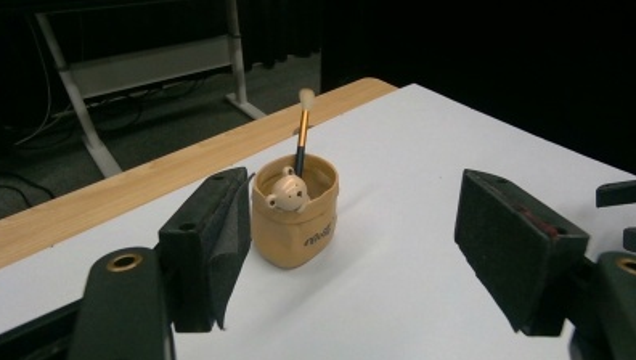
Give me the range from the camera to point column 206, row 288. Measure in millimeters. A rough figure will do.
72
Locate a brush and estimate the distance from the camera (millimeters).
column 301, row 129, 338 millimeters
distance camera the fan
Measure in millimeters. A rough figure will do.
Not in this picture.
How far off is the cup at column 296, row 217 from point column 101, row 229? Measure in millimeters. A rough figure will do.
215
